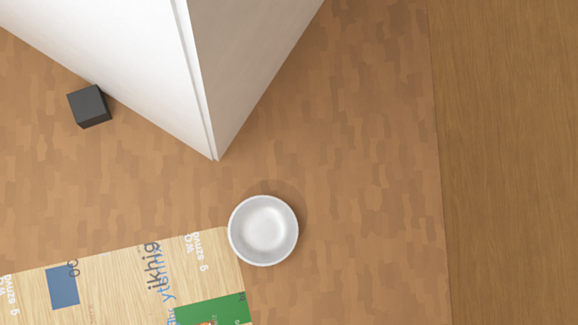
Quick sanity check: the bowl at pixel <262, 230> more than 1.3 metres out from the camera? -> no
Compare the depth of pixel <217, 101> and pixel <209, 150>; which is closer to the camera? -> pixel <217, 101>
From this vantage point, how far off is the cube at pixel <89, 106>, in meters? A rough figure will do. Leave out the unit. -> 0.84
the depth at pixel <85, 76>, in meters? A rough figure will do. Leave out the unit. -> 0.85
Please report the distance between the lens and pixel <136, 84>. I need it in meters. A rough figure will do. Leave out the unit. -> 0.65
Depth estimate for pixel <97, 147>, please. I need it in meters. A rough figure will do. Leave out the unit. -> 0.88
How far into the scene is pixel <85, 109>, counting from the camera, in meters? A rough figure will do. Leave out the unit. -> 0.84
